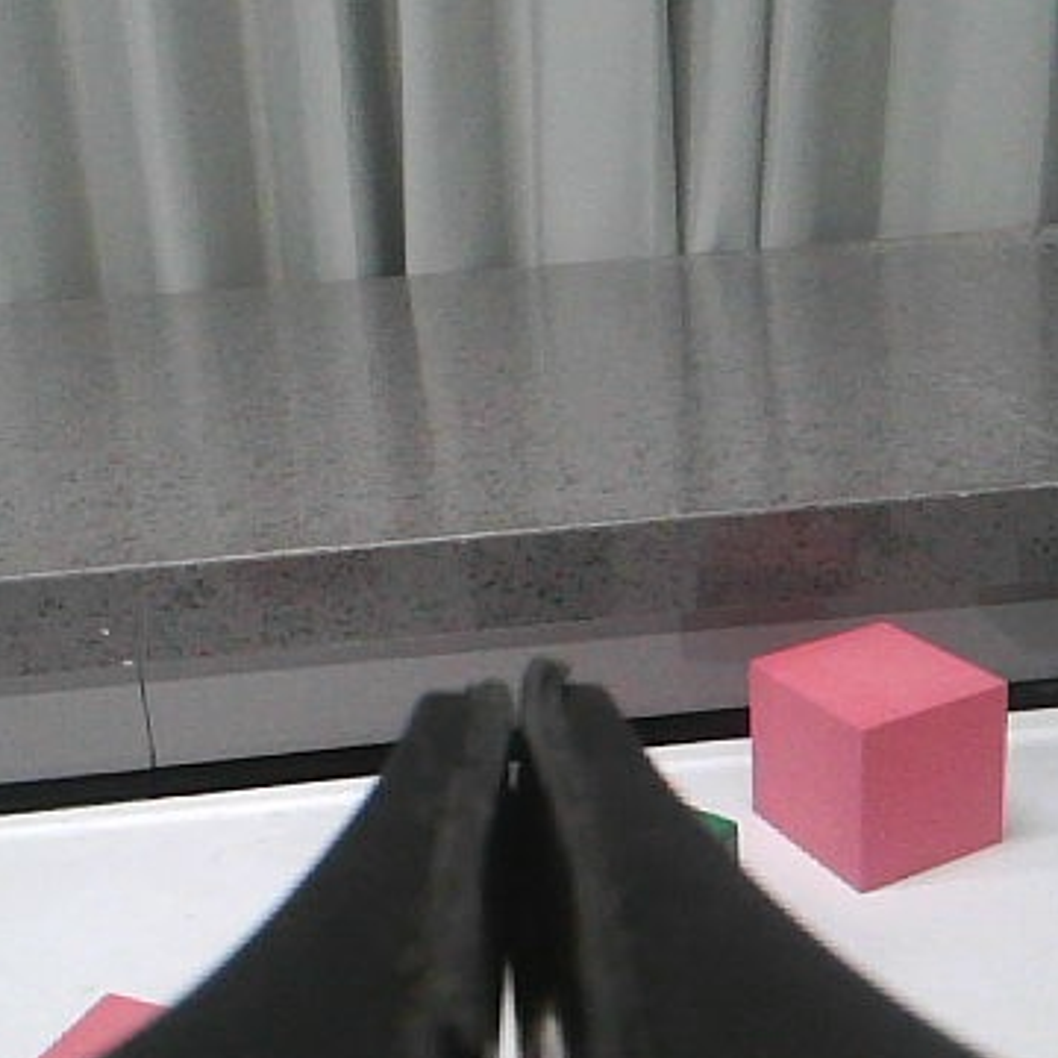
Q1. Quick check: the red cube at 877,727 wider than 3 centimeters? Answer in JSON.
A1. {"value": true}

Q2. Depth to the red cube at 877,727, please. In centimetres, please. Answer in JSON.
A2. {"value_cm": 45.2}

